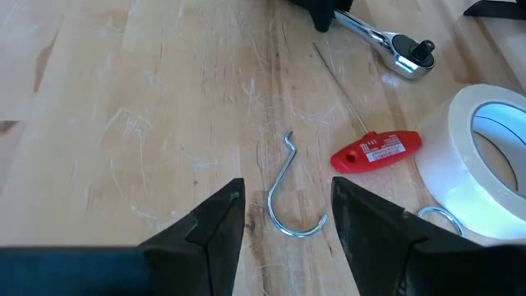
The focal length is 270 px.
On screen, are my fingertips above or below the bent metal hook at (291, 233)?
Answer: Above.
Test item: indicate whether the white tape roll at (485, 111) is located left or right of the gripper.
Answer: Right.
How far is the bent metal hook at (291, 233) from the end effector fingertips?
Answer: 2.7 inches.
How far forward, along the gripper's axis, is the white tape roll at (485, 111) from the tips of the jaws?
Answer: 4.5 inches.
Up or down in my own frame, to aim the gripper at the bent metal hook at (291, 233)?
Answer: Down.
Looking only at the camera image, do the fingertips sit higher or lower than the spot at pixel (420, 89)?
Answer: Lower.
